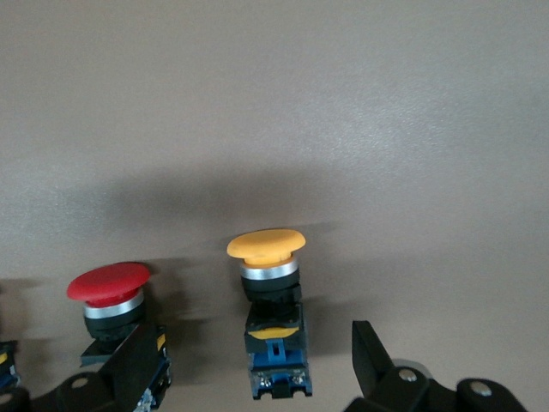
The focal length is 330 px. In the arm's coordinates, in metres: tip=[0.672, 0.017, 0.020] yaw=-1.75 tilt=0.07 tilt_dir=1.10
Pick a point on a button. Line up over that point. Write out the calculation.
Button: pixel (268, 310)
Where the gripper would land: (254, 328)
Error right in the picture ≈ 0.006 m
Error up in the picture ≈ 0.009 m
Picture right, in the arm's axes = (cos(yaw), sin(yaw)) = (cos(-1.75), sin(-1.75)) = (-0.178, -0.984)
Picture up, in the arm's axes = (-sin(yaw), cos(yaw)) = (0.984, -0.178)
Move = error right * picture right + error up * picture up = 0.006 * (-0.178, -0.984) + 0.009 * (0.984, -0.178) = (0.008, -0.008) m
New position = tip + move = (0.672, 0.017) + (0.008, -0.008) = (0.680, 0.009) m
Length of the move = sqrt(0.008^2 + (-0.008)^2) = 0.011 m
Lined up before moving (within 0.02 m)? 0.011 < 0.02, so yes
